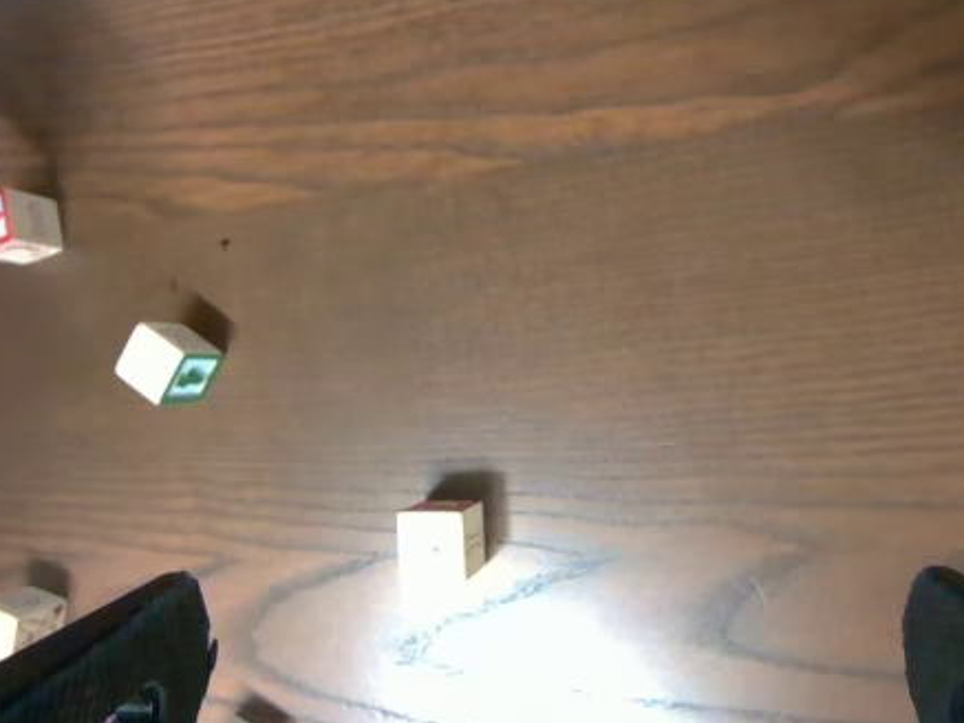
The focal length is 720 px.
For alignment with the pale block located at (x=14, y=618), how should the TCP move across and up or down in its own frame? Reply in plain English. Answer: In the tool frame, pointing the fingers straight at the pale block located at (x=14, y=618) calls for a shift of 10.7in left and 7.8in down.
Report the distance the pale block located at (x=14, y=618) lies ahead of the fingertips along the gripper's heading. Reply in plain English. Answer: Measured along the approach axis, the fingertips are short of the pale block located at (x=14, y=618) by 7.9in.
